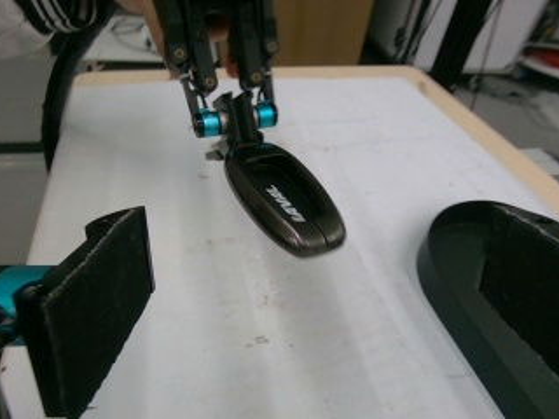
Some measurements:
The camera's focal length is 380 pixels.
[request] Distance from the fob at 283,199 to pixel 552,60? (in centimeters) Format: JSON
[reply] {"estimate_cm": 291.0}
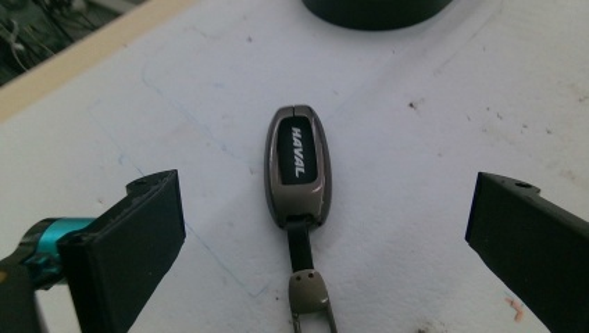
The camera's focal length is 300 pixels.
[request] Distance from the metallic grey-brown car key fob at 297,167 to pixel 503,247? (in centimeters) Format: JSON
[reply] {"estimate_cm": 12.1}
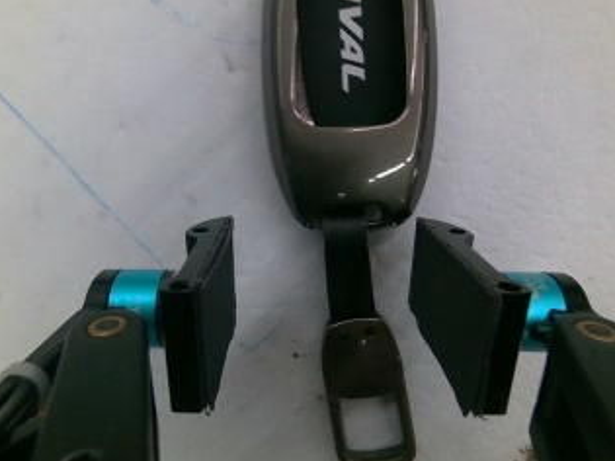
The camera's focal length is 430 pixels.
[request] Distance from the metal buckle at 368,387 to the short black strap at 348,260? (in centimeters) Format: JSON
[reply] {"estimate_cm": 3.5}
